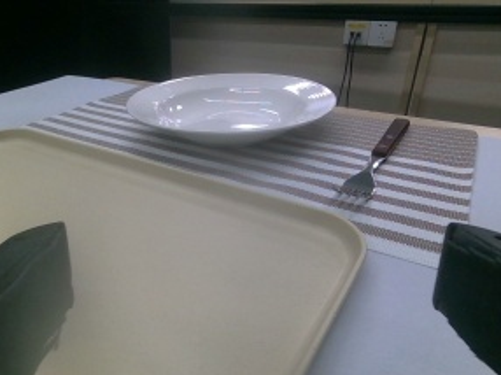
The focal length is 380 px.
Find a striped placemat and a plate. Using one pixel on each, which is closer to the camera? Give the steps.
Striped placemat: at (295, 165), depth ≈ 32.8 cm
Plate: at (233, 109), depth ≈ 44.3 cm
Compare the depths: 32.8 < 44.3
Closer: striped placemat
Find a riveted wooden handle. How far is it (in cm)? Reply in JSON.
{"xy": [382, 149], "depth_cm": 33.1}
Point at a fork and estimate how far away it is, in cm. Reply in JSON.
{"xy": [359, 186], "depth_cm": 28.9}
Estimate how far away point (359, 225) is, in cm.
24.9
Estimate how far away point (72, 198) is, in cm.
28.5
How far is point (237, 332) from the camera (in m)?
0.173
